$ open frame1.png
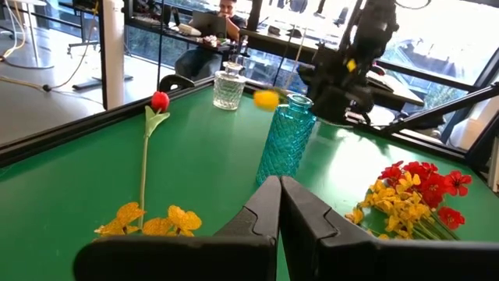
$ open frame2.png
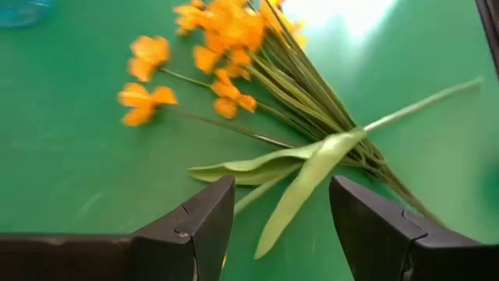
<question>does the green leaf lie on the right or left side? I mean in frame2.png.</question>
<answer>right</answer>
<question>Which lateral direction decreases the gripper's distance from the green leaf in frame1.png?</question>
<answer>left</answer>
